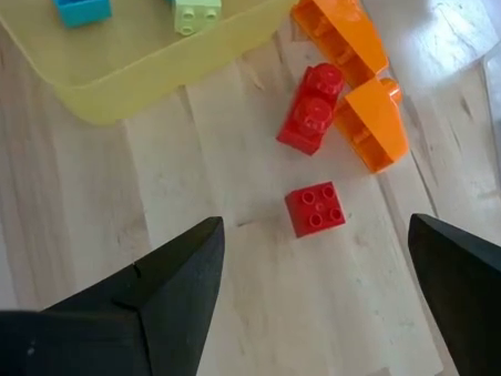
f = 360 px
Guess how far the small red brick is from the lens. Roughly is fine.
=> 25 cm or so.
